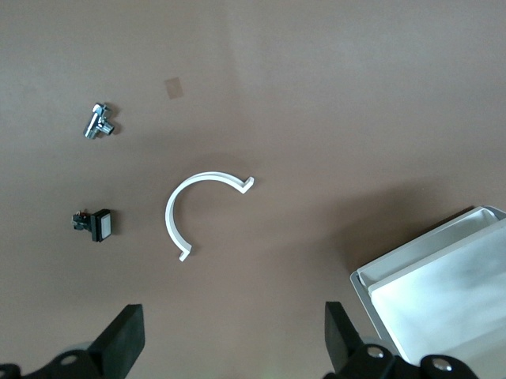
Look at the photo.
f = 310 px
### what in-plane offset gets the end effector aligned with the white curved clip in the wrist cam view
Shift it 1.3 inches to the left and 2.1 inches up.

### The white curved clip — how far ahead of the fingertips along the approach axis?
13.8 inches.

